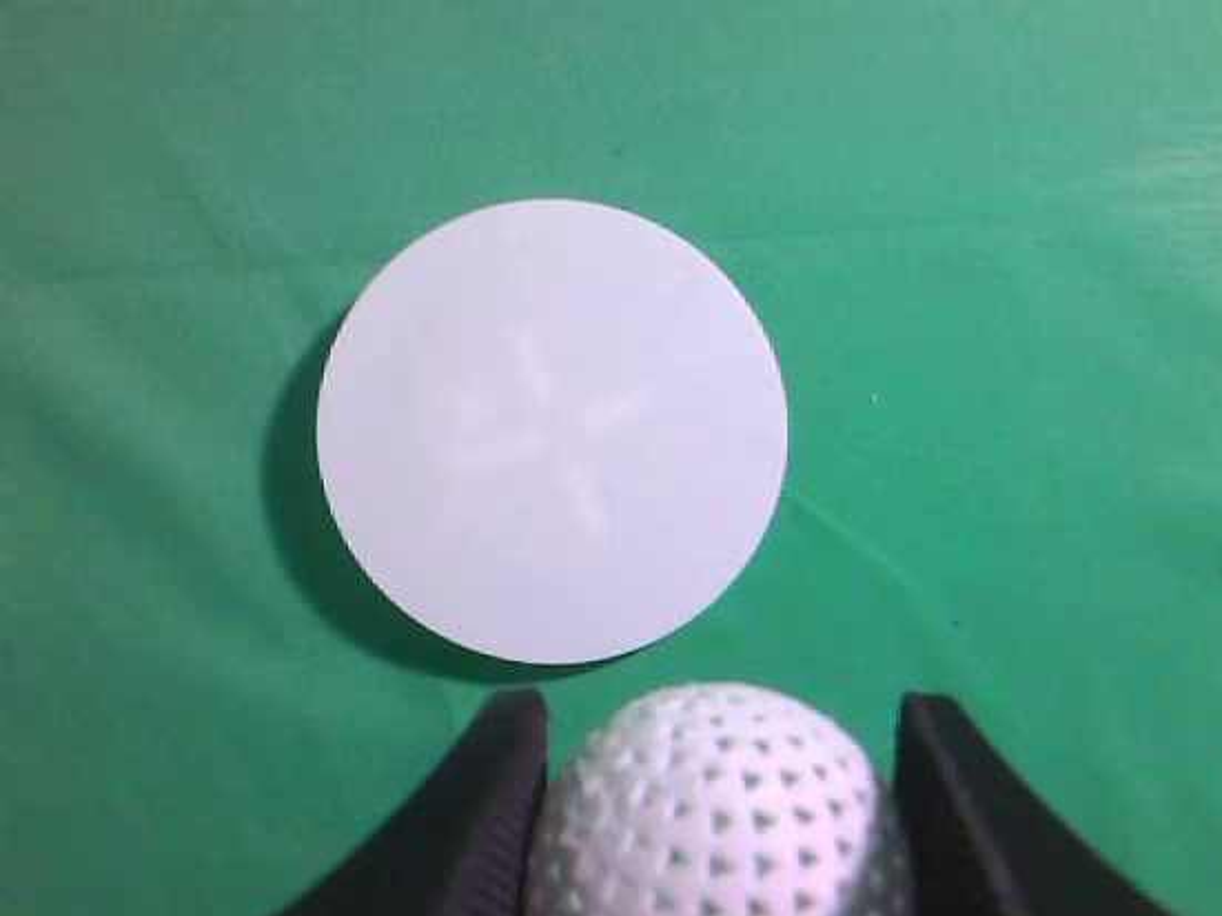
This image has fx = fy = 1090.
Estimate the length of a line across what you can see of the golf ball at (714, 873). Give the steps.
Actual span ~ 3.5 cm
Endpoints: (533, 873), (905, 873)
Span in the image = 905 - 533 = 372 px
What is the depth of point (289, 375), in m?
0.293
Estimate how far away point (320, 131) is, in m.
0.296
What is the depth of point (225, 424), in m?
0.293
